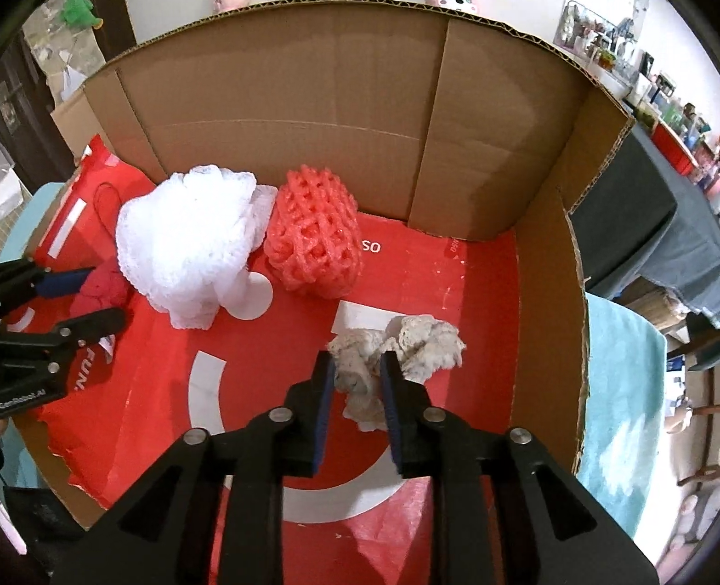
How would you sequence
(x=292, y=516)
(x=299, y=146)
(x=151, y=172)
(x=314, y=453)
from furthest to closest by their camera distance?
1. (x=151, y=172)
2. (x=299, y=146)
3. (x=292, y=516)
4. (x=314, y=453)

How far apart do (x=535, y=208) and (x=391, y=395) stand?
12.4 centimetres

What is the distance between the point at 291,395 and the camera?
0.295ft

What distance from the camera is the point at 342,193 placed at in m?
0.143

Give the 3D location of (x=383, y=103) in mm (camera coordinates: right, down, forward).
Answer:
(12, -91, 114)

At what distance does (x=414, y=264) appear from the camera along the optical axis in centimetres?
17.8

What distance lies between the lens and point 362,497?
118 millimetres

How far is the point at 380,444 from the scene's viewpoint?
13.2 cm

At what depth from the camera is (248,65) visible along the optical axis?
103 mm

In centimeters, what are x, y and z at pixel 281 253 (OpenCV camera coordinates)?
(-3.6, -1.8, 12.7)

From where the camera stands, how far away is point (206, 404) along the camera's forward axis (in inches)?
5.23

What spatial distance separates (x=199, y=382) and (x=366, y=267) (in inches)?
4.83

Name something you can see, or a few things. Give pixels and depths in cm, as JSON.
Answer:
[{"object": "cardboard box", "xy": [288, 109], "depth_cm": 12.7}, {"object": "grey crumpled cloth", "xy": [403, 349], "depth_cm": 12.5}]

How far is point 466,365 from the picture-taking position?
14.7 cm

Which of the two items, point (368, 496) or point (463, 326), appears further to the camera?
point (463, 326)

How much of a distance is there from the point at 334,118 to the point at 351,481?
0.616ft

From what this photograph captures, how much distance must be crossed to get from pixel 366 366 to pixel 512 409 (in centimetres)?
7.4

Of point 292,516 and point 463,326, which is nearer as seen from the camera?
point 292,516
